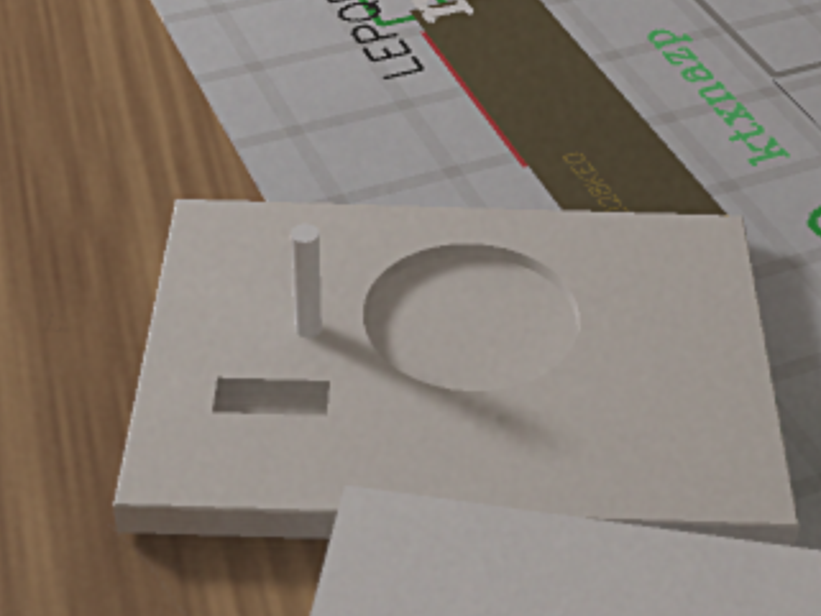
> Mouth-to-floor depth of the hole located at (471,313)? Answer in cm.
~0.4 cm
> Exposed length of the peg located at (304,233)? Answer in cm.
~2.7 cm
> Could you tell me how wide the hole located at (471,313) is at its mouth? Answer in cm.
~4.8 cm
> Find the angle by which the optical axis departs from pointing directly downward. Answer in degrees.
~47°
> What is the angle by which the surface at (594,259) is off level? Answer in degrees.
~0°
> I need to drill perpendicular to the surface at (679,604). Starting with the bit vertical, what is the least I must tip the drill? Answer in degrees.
~0°
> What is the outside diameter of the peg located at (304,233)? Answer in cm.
~0.6 cm
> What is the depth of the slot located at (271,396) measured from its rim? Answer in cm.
~0.5 cm
